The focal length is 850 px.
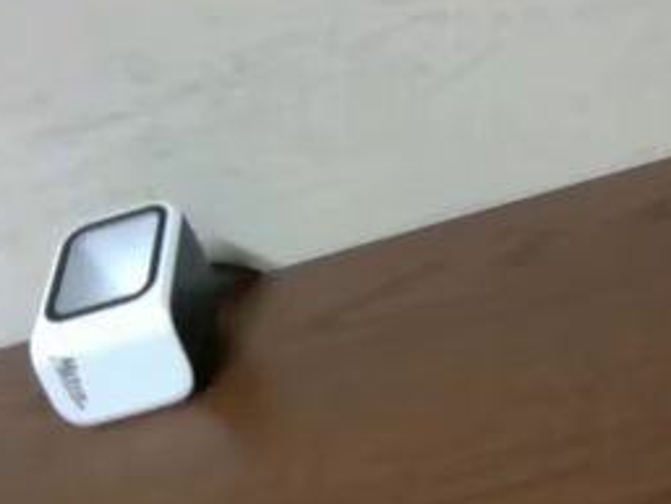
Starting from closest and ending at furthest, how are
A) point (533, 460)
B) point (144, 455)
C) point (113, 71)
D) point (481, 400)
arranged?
point (533, 460)
point (481, 400)
point (144, 455)
point (113, 71)

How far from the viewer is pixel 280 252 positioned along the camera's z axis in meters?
0.639

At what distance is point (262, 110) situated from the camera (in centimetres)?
59.5

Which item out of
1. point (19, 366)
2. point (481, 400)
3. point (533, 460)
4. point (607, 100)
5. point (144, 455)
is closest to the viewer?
point (533, 460)

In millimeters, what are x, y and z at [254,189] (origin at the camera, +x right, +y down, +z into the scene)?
(-52, -43, 621)

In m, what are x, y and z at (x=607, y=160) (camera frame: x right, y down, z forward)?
(0.189, -0.065, 0.573)

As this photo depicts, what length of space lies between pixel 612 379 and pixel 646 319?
0.162 ft

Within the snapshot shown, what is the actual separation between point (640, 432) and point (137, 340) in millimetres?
286

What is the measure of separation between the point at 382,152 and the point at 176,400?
0.213m

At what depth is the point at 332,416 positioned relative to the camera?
1.452 ft

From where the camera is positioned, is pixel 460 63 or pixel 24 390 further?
pixel 24 390

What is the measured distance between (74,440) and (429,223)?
0.875 feet

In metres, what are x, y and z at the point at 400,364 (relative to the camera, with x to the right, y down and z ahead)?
(0.036, 0.061, 0.461)

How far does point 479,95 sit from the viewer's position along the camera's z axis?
1.862 ft

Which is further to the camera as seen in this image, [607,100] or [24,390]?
[24,390]

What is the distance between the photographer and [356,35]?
0.564 meters

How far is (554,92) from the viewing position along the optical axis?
1.832ft

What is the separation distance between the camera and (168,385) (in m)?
0.510

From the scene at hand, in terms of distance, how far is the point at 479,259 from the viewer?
536mm

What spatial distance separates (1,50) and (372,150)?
24.0 centimetres

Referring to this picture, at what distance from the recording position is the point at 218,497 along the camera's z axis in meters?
0.420

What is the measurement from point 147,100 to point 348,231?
0.156 meters

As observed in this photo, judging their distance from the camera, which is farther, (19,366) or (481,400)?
(19,366)
